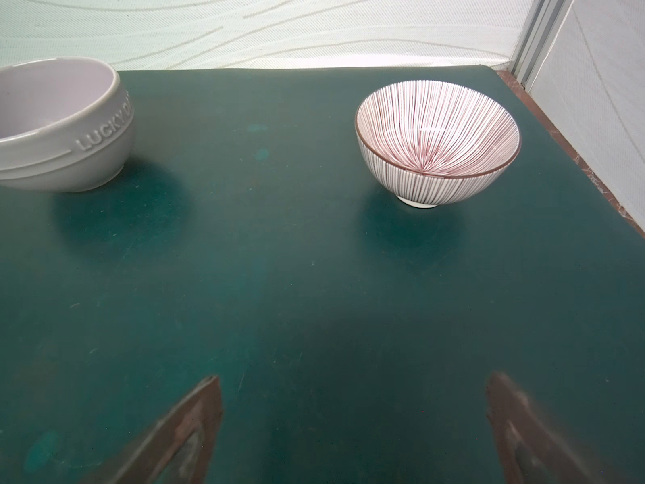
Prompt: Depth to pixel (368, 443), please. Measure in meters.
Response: about 0.136 meters

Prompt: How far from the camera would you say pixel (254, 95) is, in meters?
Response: about 0.349 meters

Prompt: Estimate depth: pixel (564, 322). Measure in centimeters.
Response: about 16.5 centimeters

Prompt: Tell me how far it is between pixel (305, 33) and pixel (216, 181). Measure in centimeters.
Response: about 25.6 centimeters

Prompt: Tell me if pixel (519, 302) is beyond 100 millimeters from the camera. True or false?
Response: true

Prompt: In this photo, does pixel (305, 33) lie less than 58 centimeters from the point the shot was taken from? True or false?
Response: true

